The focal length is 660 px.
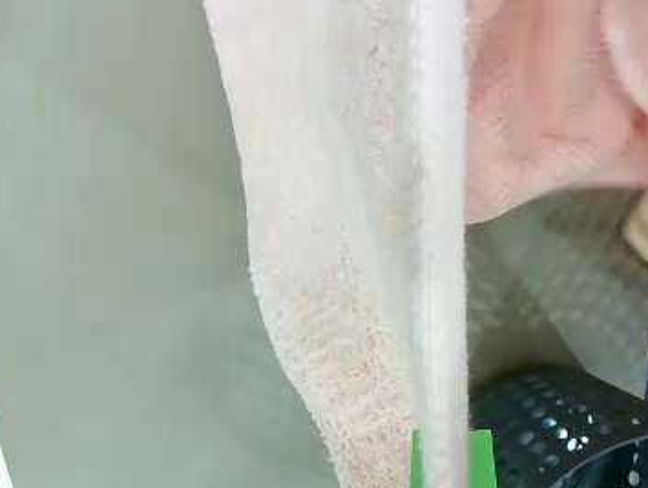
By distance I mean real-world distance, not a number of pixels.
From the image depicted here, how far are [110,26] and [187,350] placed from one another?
255 millimetres

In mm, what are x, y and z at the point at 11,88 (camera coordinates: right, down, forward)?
(-239, -119, 455)

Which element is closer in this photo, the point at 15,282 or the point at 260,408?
the point at 15,282

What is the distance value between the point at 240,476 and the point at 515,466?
0.25 meters

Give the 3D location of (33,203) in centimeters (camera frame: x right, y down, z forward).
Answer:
(-22.4, -3.4, 47.5)

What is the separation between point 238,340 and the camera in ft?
1.70

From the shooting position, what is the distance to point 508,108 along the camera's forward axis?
48.4cm

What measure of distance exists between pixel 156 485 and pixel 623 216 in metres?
0.47

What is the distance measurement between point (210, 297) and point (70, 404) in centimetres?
15.2

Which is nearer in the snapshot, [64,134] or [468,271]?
[64,134]

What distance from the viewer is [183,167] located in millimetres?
485

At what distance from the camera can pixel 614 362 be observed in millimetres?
570

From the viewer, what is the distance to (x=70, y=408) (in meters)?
0.51

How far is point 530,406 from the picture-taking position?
1.559ft

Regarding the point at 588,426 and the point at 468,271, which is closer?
the point at 588,426

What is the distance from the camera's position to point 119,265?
19.42 inches

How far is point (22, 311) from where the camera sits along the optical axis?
19.26 inches
